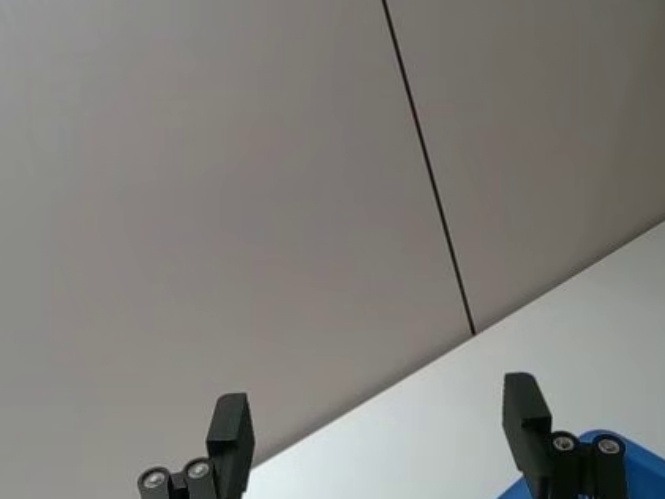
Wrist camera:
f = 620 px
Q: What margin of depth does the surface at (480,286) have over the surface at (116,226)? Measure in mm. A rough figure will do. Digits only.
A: 159
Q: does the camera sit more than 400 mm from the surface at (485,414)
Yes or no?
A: yes
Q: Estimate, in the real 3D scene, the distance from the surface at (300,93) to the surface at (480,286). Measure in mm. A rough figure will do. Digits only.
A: 262
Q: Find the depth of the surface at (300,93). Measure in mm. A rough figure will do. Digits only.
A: 484
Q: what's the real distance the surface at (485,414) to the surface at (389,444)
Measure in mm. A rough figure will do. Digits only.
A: 80
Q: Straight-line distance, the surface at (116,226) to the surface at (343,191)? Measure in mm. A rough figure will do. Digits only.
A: 181
